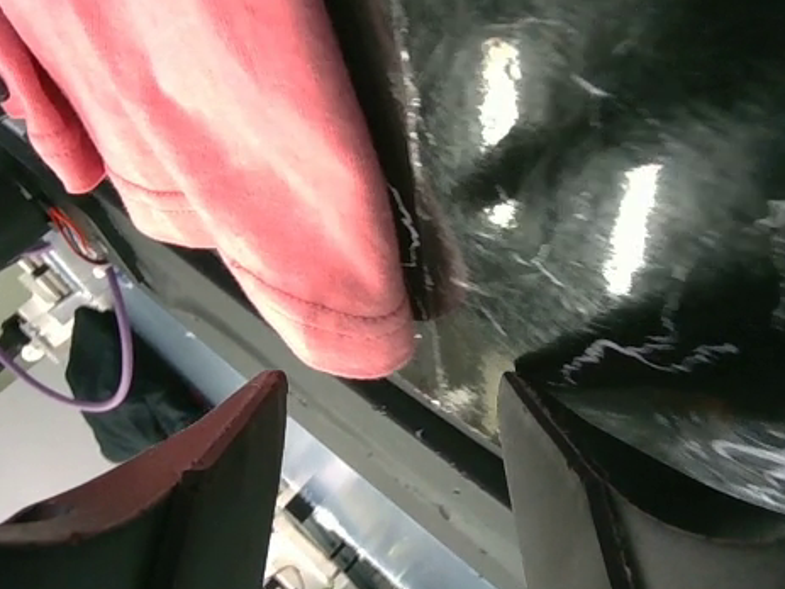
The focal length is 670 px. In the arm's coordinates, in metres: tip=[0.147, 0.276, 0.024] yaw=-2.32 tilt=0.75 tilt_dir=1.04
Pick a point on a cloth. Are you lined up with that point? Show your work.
Cloth: at (150, 21)
Going straight down, the gripper lands at: (446, 327)
Error right in the picture ≈ -0.067 m
Error up in the picture ≈ 0.058 m
Picture right, in the arm's axes = (cos(yaw), sin(yaw)) = (cos(-2.32), sin(-2.32)) = (-0.681, -0.732)
Picture up, in the arm's axes = (-sin(yaw), cos(yaw)) = (0.732, -0.681)
Move = error right × picture right + error up × picture up = -0.067 × (-0.681, -0.732) + 0.058 × (0.732, -0.681) = (0.088, 0.010) m
Target = tip + move = (0.147, 0.276) + (0.088, 0.010) = (0.235, 0.286) m
Length of the move = √(0.088² + 0.010²) = 0.089 m
Lined up (within 0.02 m)? 0.089 ≥ 0.02, so no
